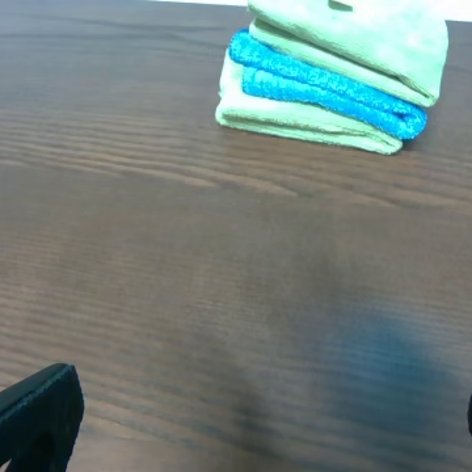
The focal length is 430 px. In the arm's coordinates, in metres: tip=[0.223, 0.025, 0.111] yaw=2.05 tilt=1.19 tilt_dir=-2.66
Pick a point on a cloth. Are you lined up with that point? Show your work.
Cloth: pixel (282, 79)
Going straight down, the gripper lands: below the image
Error right in the image ≈ 0.007 m
Error up in the image ≈ 0.265 m
Image right, in the arm's axes = (cos(yaw), sin(yaw)) = (cos(2.05), sin(2.05)) = (-0.461, 0.887)
Image up, in the arm's axes = (-sin(yaw), cos(yaw)) = (-0.887, -0.461)
Move = error right × image right + error up × image up = 0.007 × (-0.461, 0.887) + 0.265 × (-0.887, -0.461) = (-0.238, -0.116) m
Target = tip + move = (0.223, 0.025) + (-0.238, -0.116) = (-0.015, -0.091) m
Distance to move = √((-0.238)² + (-0.116)²) = 0.265 m
Lined up (within 0.02 m)? 0.265 ≥ 0.02, so no
